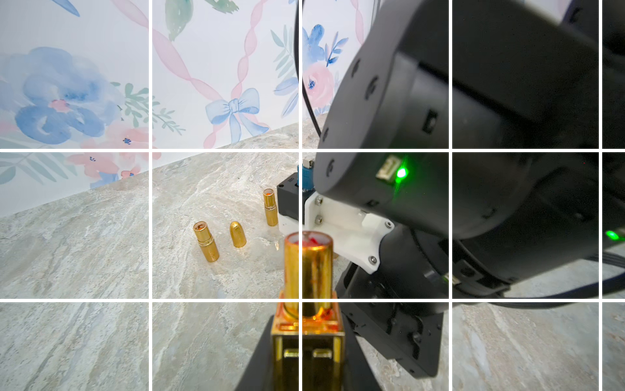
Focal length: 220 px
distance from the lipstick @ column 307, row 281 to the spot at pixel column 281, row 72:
625 mm
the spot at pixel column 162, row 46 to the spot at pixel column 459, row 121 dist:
545 mm
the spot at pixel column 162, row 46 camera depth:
421 mm
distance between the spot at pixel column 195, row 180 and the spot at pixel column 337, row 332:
460 mm
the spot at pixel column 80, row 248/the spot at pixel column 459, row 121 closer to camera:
the spot at pixel column 459, row 121
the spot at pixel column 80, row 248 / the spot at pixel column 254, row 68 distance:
477 mm
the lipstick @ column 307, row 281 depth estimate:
70 mm
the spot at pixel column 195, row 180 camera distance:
452 mm
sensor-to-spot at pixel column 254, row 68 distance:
544 mm
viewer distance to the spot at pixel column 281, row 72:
589 mm
